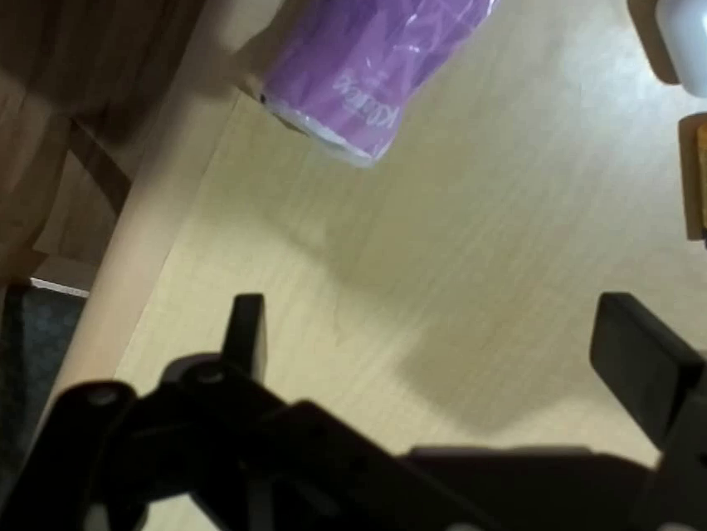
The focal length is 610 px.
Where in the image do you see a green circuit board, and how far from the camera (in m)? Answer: green circuit board not found
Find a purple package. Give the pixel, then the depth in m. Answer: (390,51), 0.225 meters
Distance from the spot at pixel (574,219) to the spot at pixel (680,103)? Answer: 0.069 meters
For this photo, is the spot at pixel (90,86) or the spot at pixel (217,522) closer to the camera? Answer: the spot at pixel (217,522)
